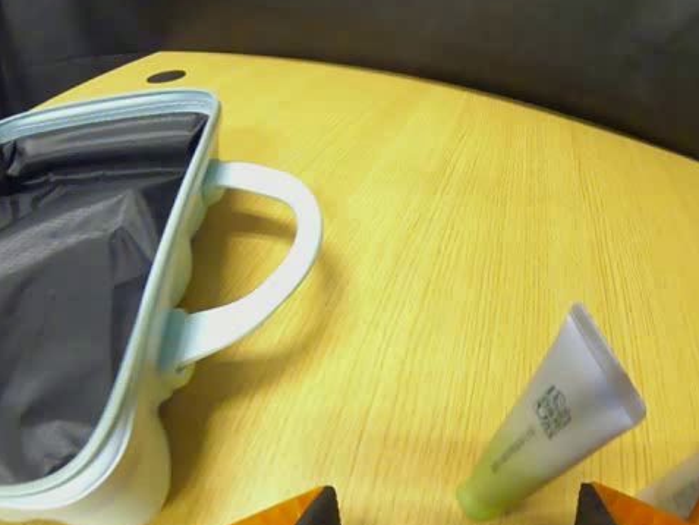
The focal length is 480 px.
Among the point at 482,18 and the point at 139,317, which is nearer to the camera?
the point at 139,317

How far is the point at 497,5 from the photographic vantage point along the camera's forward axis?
1.516ft

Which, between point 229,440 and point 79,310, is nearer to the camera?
point 229,440

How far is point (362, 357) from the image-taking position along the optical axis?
24.3 cm

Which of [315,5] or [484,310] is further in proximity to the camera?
[315,5]

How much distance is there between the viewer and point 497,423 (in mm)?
212

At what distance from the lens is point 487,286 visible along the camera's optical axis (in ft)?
0.964

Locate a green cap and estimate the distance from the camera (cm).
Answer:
(475, 503), 16.6 cm

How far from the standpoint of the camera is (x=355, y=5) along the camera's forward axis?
52.4 cm

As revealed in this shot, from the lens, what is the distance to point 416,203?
0.364 meters

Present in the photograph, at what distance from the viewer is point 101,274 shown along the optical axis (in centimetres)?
25.8

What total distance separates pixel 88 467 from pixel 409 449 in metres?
0.142

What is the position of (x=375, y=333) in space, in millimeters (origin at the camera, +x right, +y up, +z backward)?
(14, -44, -257)

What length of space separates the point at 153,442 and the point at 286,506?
0.067 m

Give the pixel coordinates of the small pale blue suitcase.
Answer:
[115, 462]

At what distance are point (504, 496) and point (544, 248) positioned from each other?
0.770 ft

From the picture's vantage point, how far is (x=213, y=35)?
0.627 metres

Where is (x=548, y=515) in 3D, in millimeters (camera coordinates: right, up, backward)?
(85, -132, -171)

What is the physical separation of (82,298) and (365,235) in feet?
0.633
